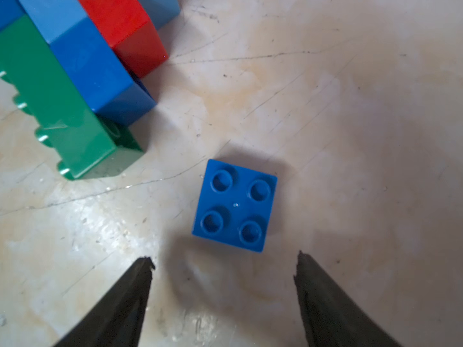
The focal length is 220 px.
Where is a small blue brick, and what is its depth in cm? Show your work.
Pixel: (237, 195)
Opposite edges: (200, 197), (270, 214)
Apparent size = √((270 − 200)² + (214 − 197)²) = 72 px
Physical size ≈ 3.2 cm
Depth = focal length × physical size / apparent size = 220 × 3.2 / 72 = 9.8 cm
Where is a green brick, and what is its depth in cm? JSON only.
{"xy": [89, 141], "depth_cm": 8.6}
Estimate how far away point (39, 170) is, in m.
0.115
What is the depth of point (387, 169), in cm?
11.6
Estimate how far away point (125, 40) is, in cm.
9.1
